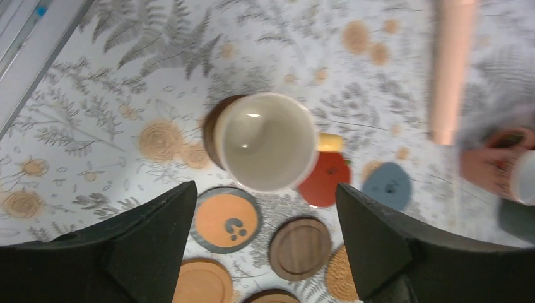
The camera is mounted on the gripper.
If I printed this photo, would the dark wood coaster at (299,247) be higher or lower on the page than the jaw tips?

The dark wood coaster at (299,247) is lower in the photo.

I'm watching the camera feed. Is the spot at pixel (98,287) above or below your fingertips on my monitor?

In the photo, the spot at pixel (98,287) is below the fingertips.

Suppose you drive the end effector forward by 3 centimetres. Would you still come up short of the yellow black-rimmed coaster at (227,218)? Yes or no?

yes

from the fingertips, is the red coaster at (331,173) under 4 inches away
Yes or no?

no

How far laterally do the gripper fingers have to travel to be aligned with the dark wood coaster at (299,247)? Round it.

4 centimetres to the right, more or less.

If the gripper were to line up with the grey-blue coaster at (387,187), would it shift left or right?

The answer is right.

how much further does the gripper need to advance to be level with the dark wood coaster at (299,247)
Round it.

Something like 5 centimetres.

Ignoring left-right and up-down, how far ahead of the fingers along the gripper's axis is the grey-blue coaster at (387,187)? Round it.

That'd be 13 centimetres.

